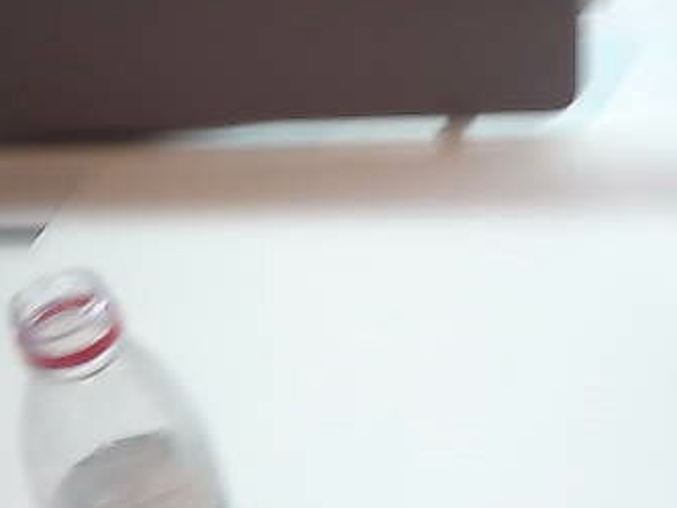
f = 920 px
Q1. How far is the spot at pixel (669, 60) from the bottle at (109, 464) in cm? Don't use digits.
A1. seventy centimetres

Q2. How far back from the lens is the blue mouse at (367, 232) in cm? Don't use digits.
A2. blue mouse not visible

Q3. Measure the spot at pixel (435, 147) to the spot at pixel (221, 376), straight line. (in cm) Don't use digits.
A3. twenty-nine centimetres

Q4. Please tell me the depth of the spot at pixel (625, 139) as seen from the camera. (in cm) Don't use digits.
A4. seventy-four centimetres

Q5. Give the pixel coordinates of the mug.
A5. can't see any mug

